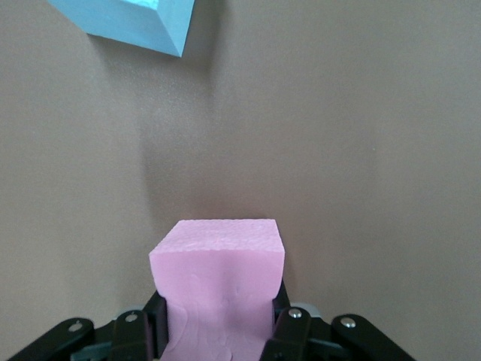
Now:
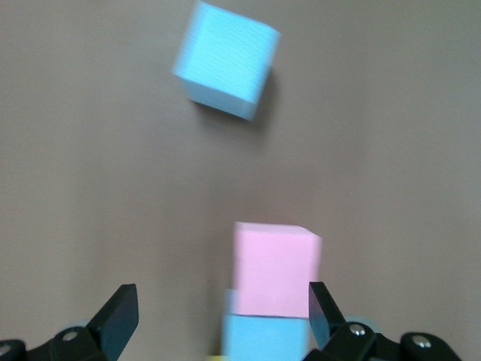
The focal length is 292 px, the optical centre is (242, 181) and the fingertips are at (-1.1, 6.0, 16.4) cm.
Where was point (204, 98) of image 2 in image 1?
[100, 27]
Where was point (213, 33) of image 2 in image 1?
out of view
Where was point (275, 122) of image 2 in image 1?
[224, 57]
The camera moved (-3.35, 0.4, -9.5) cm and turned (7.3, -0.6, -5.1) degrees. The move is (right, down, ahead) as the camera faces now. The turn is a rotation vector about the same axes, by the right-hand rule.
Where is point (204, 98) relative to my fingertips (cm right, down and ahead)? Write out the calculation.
In image 1: (100, 27)
Lens distortion: small
With the camera's turn undone = (100, 27) rotated by (-7.3, 0.6, 5.1) degrees = (124, 61)
Shift in x = 124 - 204 = -80 px
Pixels from centre = 124 - 242 = -118 px
Depth = (focal length * move right - pixels from centre * move ahead) / shift = (292 * (-3.35) - (-118) * (-9.5)) / (-80) = (-978.2 - 1121) / (-80) = -2099.2 / (-80) = 26.2 cm
Right of the camera = (x - centre x) * depth / focal length = (204 - 242) * 26.2 / 292 = -3.4 cm
Down from the camera = (y - centre y) * depth / focal length = (98 - 181) * 26.2 / 292 = -7.4 cm
Offset = (right, down, depth) - fingertips = (-3.4, -7.4, 26.2) - (-1.1, 6.0, 16.4) = (-2.3, -13.4, 9.8) cm
Between the fingers? no
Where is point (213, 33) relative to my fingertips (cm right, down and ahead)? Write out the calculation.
In image 1: out of view, so can't triangulate
Estimated depth ~ 21.4 cm
Right of the camera ~ -2.1 cm
Down from the camera ~ -11.0 cm
Offset = (right, down, depth) - fingertips = (-2.1, -11.0, 21.4) - (-1.1, 6.0, 16.4) = (-1.0, -17.0, 5.0) cm
Between the fingers? no
